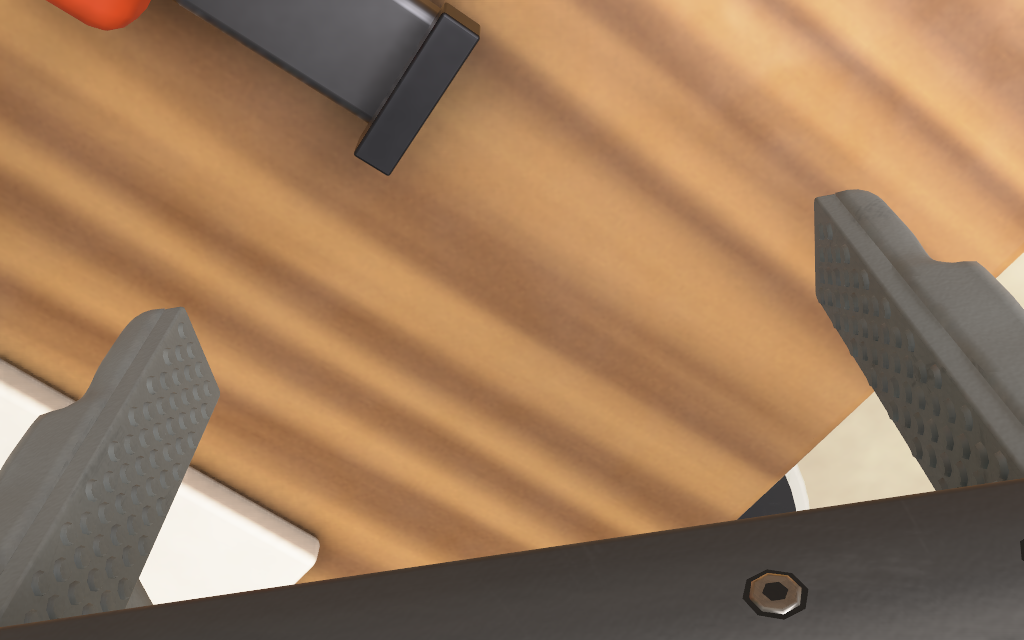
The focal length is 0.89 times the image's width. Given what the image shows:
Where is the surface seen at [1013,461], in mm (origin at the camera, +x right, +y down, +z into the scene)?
(52, 15, 95)

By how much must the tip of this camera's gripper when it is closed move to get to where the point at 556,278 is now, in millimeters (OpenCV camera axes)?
(18, -12, 174)

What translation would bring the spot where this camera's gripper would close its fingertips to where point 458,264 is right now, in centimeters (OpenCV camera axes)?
(-1.8, -1.7, 17.0)

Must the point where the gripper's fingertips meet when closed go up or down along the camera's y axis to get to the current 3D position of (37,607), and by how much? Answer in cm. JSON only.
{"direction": "down", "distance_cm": 3.8}

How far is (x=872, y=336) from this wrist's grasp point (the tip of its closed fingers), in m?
0.063

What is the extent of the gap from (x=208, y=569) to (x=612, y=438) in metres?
0.180

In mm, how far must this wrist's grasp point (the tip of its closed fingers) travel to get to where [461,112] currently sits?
157

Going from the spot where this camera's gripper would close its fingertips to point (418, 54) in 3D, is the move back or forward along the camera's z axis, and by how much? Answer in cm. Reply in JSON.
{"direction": "forward", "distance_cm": 10.2}

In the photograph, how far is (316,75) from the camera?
284mm

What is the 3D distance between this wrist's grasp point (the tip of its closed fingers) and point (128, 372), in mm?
63

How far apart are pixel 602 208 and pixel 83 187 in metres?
0.180

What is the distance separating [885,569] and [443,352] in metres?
0.290

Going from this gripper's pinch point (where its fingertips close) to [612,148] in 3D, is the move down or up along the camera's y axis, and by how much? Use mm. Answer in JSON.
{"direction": "up", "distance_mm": 55}

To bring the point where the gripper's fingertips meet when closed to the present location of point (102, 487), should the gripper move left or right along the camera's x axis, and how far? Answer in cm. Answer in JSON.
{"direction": "left", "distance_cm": 5.5}

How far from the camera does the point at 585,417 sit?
1.219ft

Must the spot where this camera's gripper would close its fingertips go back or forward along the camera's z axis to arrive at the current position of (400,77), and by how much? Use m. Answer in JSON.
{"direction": "forward", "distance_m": 0.108}

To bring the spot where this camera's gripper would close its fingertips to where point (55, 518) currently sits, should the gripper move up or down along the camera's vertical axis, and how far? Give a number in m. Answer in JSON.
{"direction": "down", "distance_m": 0.029}

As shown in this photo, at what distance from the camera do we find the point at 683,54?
0.976 ft

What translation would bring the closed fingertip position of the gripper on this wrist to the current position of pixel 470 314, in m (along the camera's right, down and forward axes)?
(-0.014, 0.002, 0.181)

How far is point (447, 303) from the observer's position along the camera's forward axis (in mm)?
343
